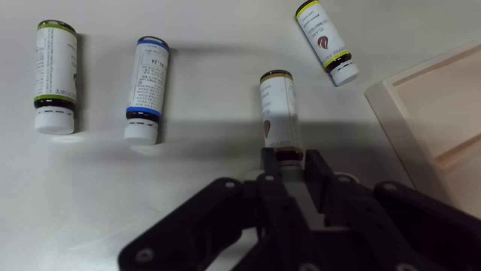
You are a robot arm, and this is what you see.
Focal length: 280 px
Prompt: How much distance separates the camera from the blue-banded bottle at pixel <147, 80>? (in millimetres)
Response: I'd say 191 mm.

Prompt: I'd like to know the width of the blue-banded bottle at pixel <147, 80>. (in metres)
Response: About 0.023 m across.

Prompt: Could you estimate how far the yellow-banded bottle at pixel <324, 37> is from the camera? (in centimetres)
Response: About 23.8 cm.

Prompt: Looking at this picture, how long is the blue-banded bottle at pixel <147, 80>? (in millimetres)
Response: My estimate is 79 mm.

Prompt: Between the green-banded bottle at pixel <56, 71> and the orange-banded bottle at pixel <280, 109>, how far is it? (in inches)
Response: Somewhere around 5.9 in.

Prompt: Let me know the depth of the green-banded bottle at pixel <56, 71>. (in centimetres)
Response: The green-banded bottle at pixel <56, 71> sits about 18.2 cm away.

